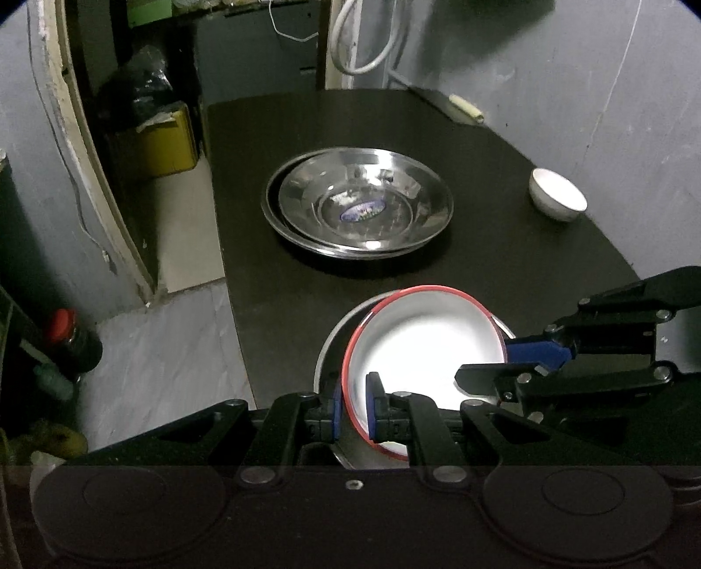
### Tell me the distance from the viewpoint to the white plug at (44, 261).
There isn't a white plug in this view.

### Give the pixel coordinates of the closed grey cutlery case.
I can't see the closed grey cutlery case here.

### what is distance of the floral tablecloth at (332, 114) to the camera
I don't see the floral tablecloth anywhere in the frame.

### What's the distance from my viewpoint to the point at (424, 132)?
Roughly 447 mm.

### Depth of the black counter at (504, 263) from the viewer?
Close to 297 mm.

